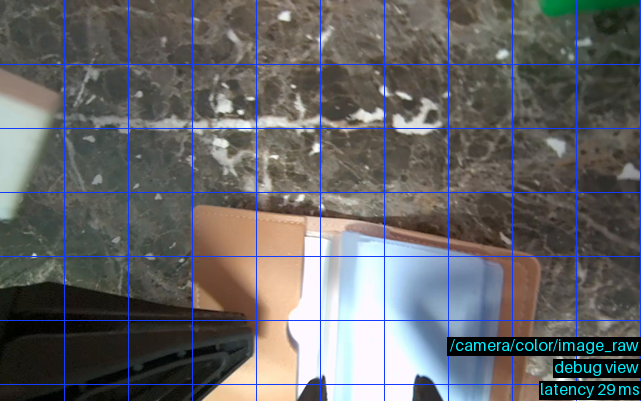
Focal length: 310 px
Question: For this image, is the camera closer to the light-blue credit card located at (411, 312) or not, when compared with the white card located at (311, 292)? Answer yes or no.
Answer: Yes

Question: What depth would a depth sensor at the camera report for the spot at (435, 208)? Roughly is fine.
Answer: Roughly 14 centimetres

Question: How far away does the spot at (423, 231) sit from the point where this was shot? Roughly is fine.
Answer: Roughly 14 centimetres

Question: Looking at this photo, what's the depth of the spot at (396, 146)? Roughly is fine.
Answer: Roughly 14 centimetres

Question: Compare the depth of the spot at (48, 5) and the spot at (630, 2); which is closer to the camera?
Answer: The spot at (630, 2)

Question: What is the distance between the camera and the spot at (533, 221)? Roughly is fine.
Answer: Roughly 12 centimetres

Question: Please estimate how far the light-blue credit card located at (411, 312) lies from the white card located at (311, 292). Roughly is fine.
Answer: Roughly 5 centimetres

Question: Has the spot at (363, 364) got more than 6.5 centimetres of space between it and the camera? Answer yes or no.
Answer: Yes

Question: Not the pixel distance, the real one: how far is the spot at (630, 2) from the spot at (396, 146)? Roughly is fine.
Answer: Roughly 10 centimetres

